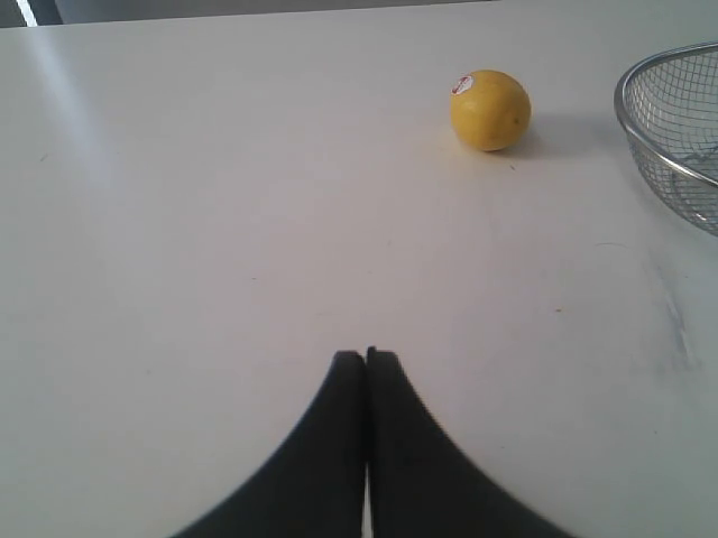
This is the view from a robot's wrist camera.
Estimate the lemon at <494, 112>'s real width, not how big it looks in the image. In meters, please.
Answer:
Approx. 0.056 m
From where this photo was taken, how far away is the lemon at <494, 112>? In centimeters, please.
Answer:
Approx. 38.2 cm
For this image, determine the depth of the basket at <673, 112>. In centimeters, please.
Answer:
Approx. 40.0 cm
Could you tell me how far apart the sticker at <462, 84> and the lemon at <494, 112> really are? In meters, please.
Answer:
Approx. 0.035 m
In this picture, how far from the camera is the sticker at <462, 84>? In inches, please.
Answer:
Approx. 15.7 in
